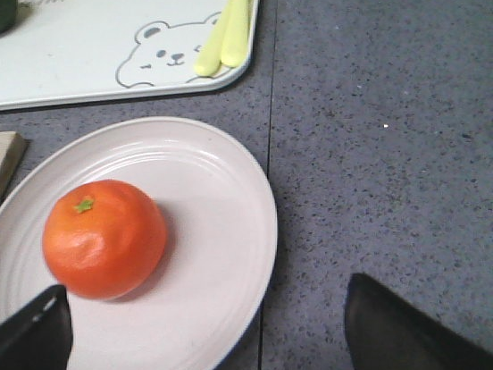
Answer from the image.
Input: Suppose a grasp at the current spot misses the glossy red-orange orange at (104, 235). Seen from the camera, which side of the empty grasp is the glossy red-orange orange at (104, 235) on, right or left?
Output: left
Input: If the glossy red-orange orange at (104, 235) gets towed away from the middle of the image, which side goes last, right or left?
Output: right
